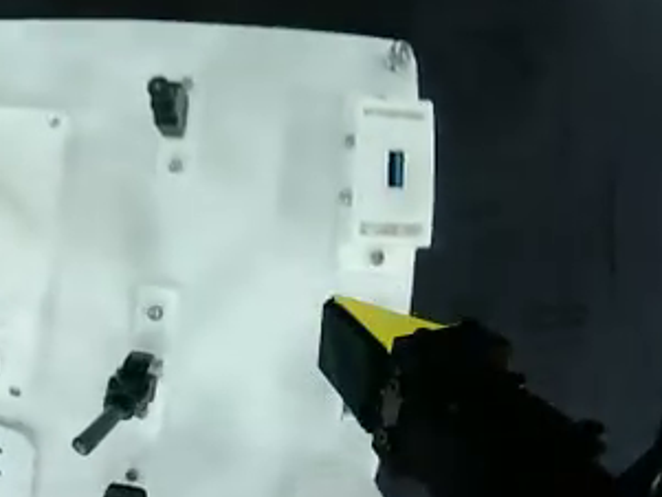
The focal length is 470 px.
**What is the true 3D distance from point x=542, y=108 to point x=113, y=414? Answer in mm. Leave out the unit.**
203

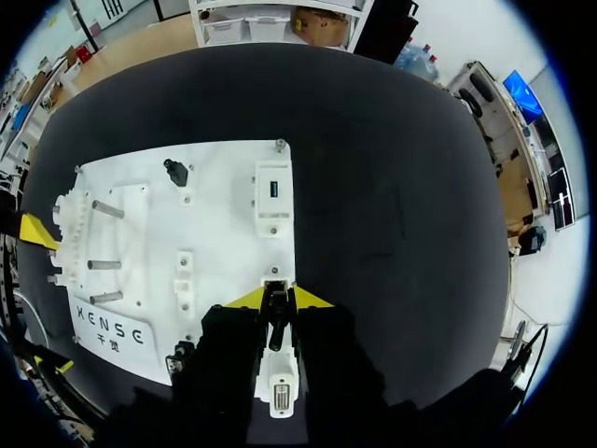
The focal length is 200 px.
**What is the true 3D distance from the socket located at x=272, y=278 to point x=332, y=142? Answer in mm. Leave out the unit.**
145

